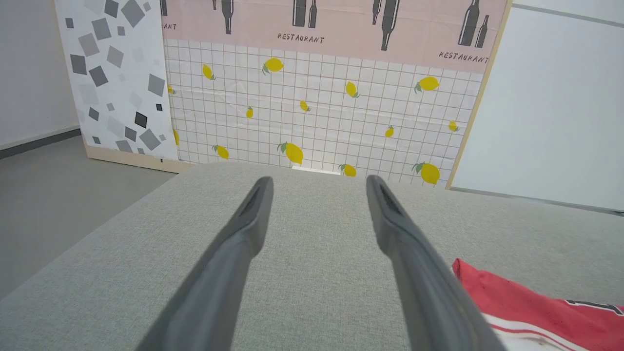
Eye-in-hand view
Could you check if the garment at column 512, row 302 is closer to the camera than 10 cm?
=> nope
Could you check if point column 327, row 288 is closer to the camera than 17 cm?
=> nope
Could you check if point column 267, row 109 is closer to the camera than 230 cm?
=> yep
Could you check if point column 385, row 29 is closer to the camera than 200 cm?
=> yep
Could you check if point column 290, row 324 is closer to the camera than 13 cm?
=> nope
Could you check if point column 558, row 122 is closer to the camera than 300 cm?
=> yep
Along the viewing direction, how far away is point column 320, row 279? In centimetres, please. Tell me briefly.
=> From where the picture was taken, point column 320, row 279 is about 26.7 cm away.
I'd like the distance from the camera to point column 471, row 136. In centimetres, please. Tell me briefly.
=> Relative to the camera, point column 471, row 136 sits at a depth of 109.1 cm.
